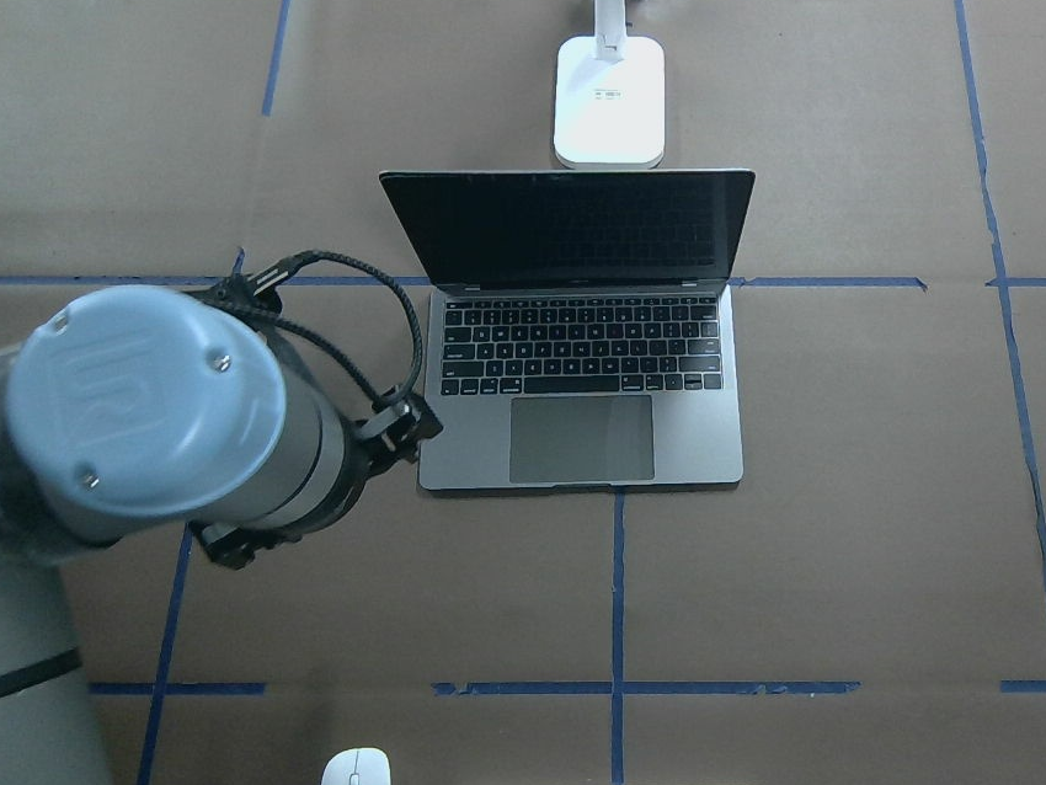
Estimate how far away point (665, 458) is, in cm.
81.9
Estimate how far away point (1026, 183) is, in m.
0.94
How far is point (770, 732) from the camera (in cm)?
74.4
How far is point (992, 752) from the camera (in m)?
0.74
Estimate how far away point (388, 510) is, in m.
0.81
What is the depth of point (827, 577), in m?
0.79
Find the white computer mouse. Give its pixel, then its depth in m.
(356, 783), 0.707 m
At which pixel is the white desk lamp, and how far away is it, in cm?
(609, 85), 96.0 cm
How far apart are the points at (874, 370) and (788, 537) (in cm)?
19.2
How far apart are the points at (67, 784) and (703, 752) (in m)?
0.53
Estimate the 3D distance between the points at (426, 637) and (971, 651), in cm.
48.7
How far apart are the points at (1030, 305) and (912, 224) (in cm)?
14.8
